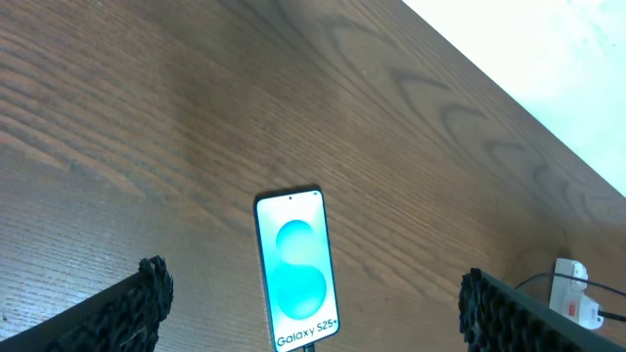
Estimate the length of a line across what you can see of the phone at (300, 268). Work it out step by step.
True size: about 7.5 cm
Edge pixels: (263, 273), (332, 264)
Apparent size = sqrt((332 - 263)^2 + (273 - 264)^2) = 70 px
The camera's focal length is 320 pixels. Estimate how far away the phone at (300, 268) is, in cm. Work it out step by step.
Distance = focal length * true size / apparent size = 320 * 7.5 / 70 = 34.3 cm
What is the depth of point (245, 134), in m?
0.31
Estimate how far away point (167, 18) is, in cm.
28.5
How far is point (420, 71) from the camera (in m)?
0.43
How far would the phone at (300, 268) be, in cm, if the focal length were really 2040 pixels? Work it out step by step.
Distance = focal length * true size / apparent size = 2040 * 7.5 / 70 = 218.6 cm
